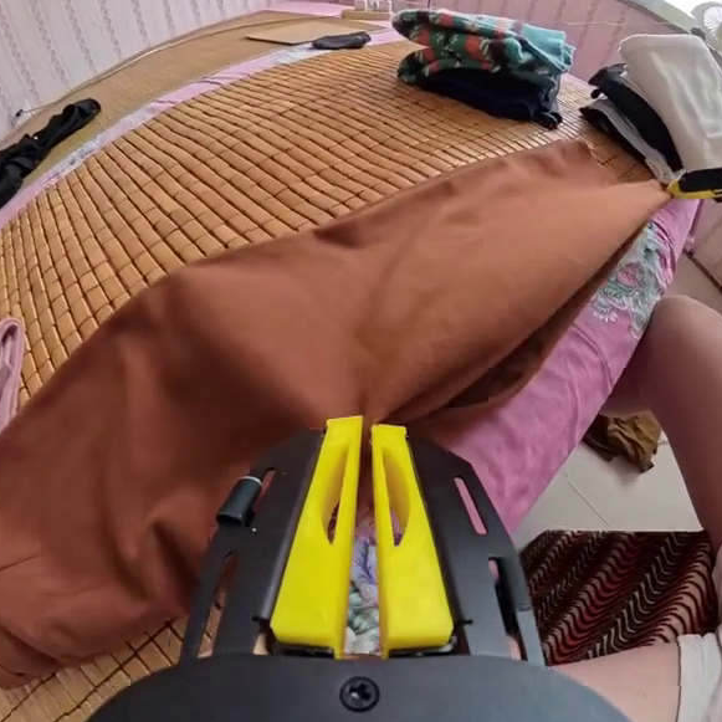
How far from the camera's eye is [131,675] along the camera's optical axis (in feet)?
0.59

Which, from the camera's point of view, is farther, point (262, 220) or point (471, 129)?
point (471, 129)

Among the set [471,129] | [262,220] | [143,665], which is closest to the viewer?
[143,665]

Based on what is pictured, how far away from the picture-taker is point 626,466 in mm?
779

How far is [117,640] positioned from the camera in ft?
0.62

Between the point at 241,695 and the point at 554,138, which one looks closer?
the point at 241,695

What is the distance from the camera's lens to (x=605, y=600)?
0.32m

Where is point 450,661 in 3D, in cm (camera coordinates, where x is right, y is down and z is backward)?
(1.5, 4.9, -4.2)

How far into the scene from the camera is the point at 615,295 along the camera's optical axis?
0.37 metres

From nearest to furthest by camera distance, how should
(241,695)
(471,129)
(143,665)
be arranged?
(241,695)
(143,665)
(471,129)

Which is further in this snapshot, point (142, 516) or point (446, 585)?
point (142, 516)

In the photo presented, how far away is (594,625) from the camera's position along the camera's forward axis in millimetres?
300

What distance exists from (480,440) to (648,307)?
351 mm

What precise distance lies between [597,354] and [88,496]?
1.727ft

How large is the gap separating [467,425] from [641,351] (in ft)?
1.12

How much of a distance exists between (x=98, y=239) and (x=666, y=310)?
2.679 ft

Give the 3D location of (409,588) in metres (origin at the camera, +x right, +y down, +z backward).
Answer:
(0.010, 0.047, -0.062)

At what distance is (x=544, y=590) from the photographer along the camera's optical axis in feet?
1.52

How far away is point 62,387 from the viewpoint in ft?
0.92

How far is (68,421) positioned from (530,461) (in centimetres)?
44.4

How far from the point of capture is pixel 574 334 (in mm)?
338

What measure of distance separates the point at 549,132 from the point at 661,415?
564mm

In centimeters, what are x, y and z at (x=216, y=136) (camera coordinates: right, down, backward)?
(-25.2, -40.4, -52.9)
